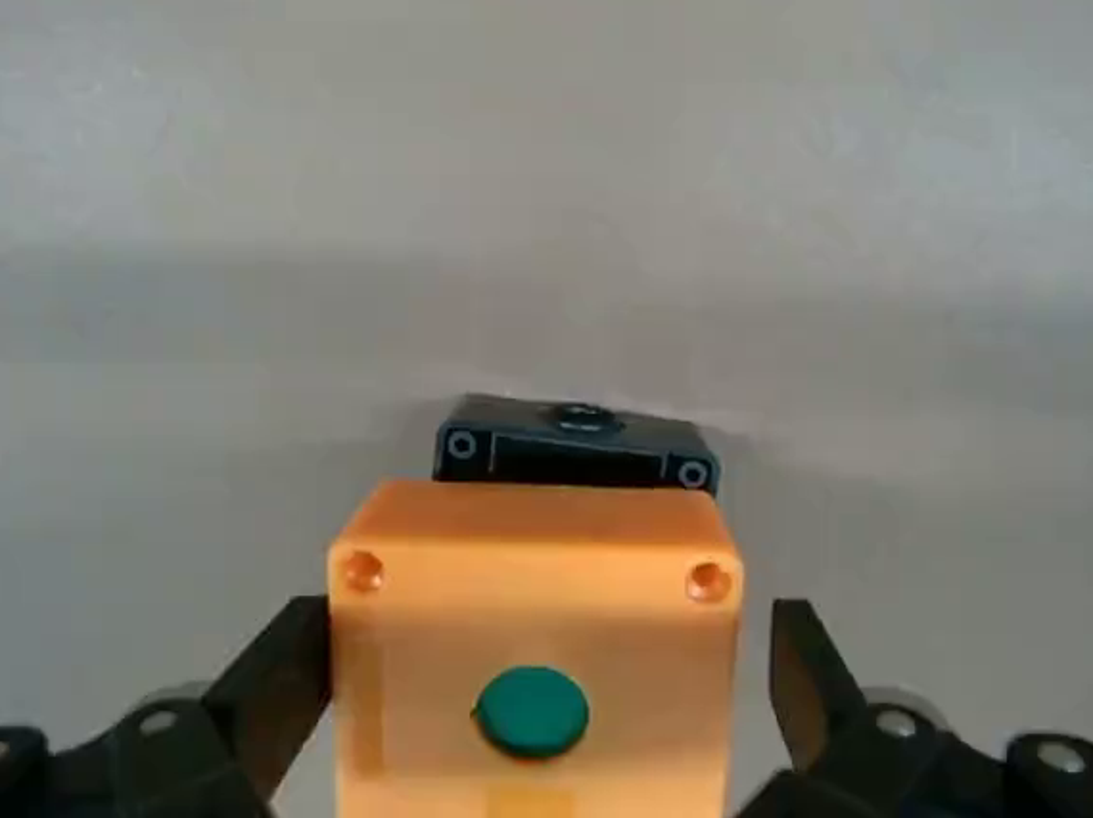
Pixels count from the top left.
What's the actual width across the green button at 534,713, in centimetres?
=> 2.1
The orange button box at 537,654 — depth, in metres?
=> 0.134
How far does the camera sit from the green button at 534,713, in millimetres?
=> 135
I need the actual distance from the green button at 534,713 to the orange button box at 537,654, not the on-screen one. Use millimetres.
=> 11
